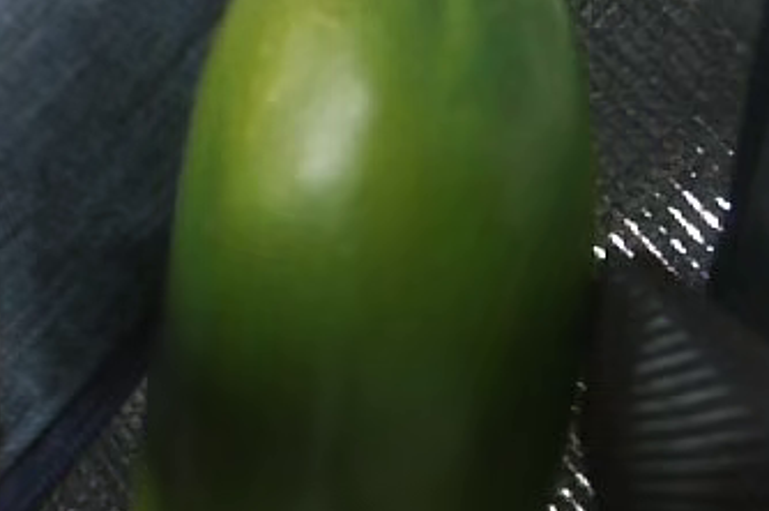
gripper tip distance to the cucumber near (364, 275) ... 17 mm.
